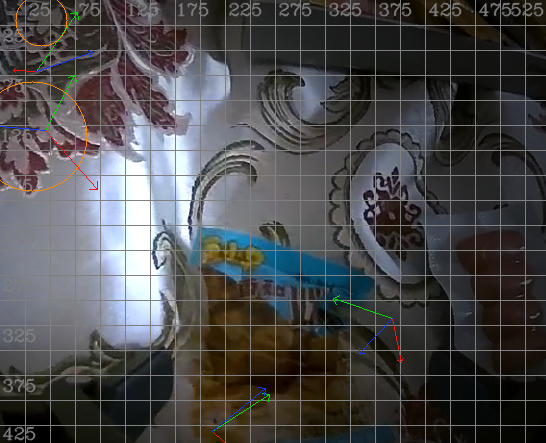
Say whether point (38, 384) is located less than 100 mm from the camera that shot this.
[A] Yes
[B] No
[B]
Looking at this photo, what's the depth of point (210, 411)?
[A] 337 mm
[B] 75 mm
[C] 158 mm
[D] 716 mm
[C]
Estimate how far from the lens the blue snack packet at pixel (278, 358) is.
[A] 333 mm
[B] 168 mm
[B]
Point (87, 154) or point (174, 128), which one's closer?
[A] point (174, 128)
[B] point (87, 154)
[B]
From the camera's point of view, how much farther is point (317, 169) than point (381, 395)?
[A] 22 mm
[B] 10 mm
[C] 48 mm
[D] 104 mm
[C]
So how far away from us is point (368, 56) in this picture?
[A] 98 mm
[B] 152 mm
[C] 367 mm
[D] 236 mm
[D]
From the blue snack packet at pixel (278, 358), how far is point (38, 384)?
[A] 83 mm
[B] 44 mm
[A]
